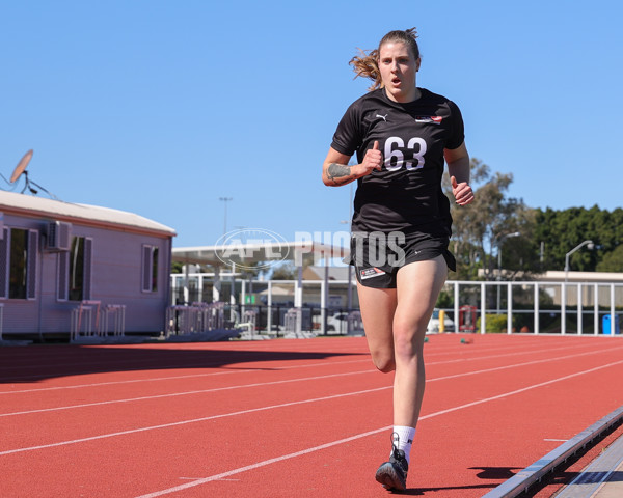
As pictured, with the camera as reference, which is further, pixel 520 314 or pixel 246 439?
pixel 520 314

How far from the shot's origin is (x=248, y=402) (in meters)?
9.44

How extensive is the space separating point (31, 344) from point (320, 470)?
19218 millimetres

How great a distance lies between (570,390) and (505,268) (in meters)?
57.4

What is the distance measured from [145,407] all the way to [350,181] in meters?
4.58

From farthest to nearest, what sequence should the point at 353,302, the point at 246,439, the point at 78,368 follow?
the point at 353,302 → the point at 78,368 → the point at 246,439

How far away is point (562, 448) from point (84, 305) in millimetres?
21374

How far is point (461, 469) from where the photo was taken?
215 inches

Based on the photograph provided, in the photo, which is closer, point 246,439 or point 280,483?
point 280,483

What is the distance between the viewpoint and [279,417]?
805 cm

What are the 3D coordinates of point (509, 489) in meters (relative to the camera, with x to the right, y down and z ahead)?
(0.91, 1.11, 4.43)

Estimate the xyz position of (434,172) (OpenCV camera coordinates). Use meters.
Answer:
(0.64, -0.40, 5.00)

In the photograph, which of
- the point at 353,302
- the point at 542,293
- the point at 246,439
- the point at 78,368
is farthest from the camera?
the point at 353,302

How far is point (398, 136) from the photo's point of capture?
4918 millimetres

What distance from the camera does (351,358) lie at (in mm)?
19266

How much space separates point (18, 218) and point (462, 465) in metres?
20.3

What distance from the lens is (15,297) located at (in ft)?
77.5

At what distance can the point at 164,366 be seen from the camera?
606 inches

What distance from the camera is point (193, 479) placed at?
4969mm

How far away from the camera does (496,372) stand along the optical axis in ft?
50.3

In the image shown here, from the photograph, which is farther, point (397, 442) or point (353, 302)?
point (353, 302)

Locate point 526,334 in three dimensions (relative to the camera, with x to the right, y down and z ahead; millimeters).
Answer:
(10482, 4167, 46656)

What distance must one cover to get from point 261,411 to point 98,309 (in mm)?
18404
